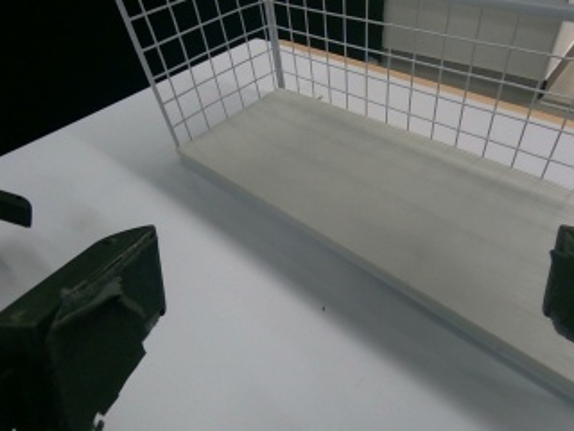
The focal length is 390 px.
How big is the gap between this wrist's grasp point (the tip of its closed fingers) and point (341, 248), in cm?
17.7

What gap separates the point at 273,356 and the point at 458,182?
0.20 meters

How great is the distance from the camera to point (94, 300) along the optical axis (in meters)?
0.07

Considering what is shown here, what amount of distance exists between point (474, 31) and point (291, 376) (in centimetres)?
174.2

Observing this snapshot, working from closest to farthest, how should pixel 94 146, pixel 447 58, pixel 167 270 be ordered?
pixel 167 270 → pixel 94 146 → pixel 447 58

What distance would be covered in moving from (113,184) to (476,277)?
34.7 cm

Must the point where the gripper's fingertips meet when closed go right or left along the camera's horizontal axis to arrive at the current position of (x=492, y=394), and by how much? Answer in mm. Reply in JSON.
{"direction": "right", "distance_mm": 97}

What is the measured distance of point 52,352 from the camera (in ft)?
0.19

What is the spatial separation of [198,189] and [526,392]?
30.5 centimetres

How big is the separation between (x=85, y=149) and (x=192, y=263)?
24.4cm

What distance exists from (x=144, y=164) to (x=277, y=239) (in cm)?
19.3

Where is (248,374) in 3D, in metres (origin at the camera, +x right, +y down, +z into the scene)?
(-0.023, 0.099, 0.245)

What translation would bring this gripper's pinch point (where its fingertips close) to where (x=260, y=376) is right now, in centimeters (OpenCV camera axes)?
(-3.4, 9.3, 13.1)

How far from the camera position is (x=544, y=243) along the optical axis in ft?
0.84

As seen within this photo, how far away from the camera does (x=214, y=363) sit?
10.00 inches

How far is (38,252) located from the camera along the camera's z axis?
0.35 metres

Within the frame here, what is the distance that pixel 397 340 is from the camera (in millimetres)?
242

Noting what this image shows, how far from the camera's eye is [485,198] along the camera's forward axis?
294mm

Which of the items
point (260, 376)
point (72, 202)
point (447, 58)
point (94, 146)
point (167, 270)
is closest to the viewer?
point (260, 376)

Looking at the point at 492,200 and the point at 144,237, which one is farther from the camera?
the point at 492,200

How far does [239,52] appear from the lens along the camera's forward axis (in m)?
0.59

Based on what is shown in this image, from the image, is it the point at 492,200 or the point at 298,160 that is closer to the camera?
the point at 492,200

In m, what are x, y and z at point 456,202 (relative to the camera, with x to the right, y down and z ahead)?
(0.133, -0.011, 0.295)

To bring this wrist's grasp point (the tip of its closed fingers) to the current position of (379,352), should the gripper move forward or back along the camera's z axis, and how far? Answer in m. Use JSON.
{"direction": "forward", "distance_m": 0.127}

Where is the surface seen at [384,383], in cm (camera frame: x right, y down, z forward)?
(5.8, 9.9, 22.5)

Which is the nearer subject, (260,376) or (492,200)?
(260,376)

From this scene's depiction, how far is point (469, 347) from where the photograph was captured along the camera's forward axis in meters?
0.23
